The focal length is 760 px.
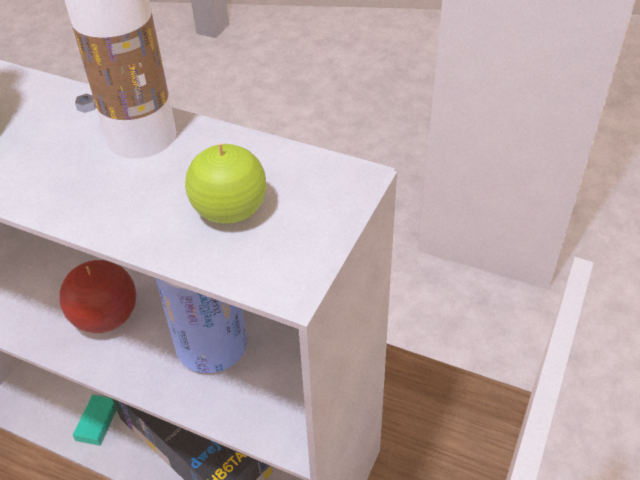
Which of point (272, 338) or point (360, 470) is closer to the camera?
point (272, 338)

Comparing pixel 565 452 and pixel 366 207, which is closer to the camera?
pixel 366 207

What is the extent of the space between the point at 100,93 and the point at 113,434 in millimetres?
530

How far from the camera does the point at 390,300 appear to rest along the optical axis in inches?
88.17

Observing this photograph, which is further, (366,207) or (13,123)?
(13,123)

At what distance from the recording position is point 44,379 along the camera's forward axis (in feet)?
3.377

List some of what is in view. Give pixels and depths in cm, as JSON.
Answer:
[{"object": "block", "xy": [95, 420], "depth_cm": 96.4}]

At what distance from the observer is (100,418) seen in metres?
0.966

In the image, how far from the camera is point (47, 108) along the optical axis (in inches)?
27.13

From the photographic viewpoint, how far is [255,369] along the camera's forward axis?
760 millimetres

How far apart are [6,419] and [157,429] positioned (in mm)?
237

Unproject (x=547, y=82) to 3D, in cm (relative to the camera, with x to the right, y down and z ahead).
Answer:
(53.5, -37.1, 178.6)

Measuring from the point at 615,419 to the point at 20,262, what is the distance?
1.603 m

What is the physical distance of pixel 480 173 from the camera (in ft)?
6.745

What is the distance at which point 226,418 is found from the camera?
72.2 cm

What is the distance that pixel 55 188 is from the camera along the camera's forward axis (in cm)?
61.4

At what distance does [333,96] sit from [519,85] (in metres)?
1.217

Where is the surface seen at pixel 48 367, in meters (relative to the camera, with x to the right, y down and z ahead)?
(-0.275, 0.129, 0.768)
